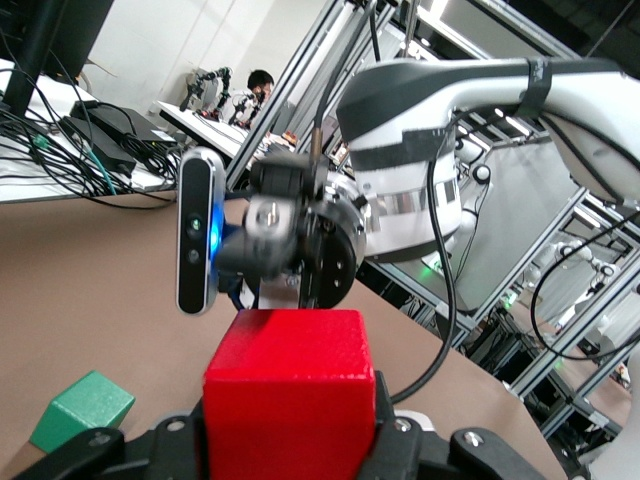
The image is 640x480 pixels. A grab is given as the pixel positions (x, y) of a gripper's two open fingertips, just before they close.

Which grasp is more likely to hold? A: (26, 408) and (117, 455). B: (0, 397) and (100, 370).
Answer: A

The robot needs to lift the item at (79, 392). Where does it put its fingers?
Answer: [[39, 397], [115, 458]]

